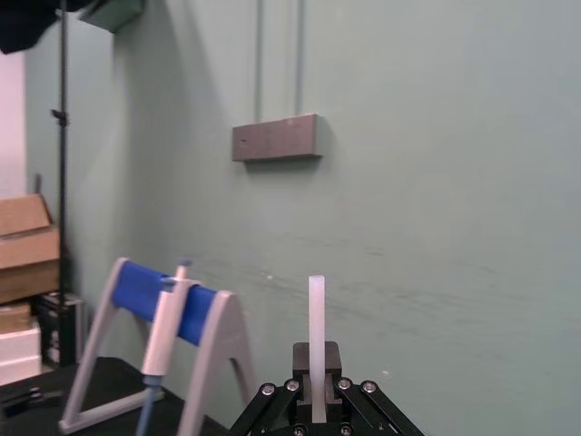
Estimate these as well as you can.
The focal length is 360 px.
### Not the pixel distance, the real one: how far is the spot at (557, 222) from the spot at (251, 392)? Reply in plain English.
500mm

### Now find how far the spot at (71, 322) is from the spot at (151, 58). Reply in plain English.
About 1104mm, straight-line.

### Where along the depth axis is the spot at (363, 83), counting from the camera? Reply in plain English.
Maybe 714mm.

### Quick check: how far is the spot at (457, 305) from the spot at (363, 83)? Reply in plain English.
About 458mm.

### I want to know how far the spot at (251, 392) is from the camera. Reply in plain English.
Around 462mm.

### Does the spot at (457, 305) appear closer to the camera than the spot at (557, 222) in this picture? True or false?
False.

